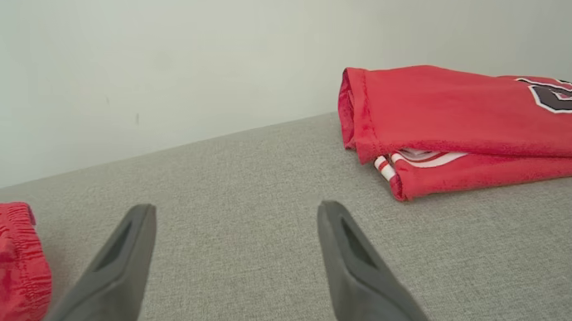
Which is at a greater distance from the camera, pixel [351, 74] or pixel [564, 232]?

Farther: pixel [351, 74]

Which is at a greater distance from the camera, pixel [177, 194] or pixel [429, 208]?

Farther: pixel [177, 194]

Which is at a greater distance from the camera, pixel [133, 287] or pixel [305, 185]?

Farther: pixel [305, 185]

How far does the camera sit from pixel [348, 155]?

Its depth is about 36.0 cm.

